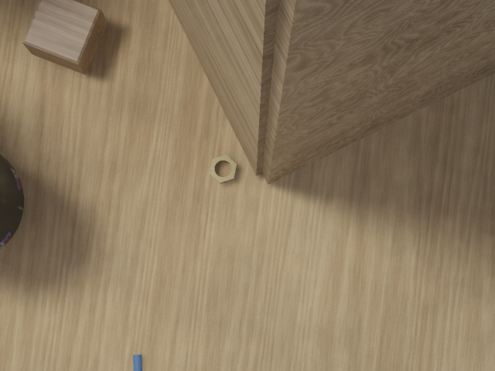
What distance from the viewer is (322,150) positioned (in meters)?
0.602

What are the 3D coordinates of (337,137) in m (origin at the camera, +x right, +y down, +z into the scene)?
(0.042, -0.022, 0.575)

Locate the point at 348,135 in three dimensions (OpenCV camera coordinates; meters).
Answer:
(0.048, -0.024, 0.593)

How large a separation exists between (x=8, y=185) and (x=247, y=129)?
0.130m

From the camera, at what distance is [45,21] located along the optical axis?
24.27 inches

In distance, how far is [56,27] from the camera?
0.616 metres

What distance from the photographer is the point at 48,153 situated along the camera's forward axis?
2.100 ft

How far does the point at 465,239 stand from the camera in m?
0.635

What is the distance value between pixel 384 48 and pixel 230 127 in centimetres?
26.5

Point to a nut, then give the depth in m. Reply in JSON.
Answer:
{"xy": [220, 160], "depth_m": 0.633}

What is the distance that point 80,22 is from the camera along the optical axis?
24.26 inches

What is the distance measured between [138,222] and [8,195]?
0.074 metres

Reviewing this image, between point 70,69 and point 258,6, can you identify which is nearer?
point 258,6

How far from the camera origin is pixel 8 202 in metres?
0.590

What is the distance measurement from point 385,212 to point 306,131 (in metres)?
0.156

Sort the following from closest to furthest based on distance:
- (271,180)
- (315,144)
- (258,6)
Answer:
(258,6) → (315,144) → (271,180)

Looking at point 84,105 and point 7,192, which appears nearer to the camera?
point 7,192

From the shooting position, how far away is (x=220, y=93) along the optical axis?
0.603 metres
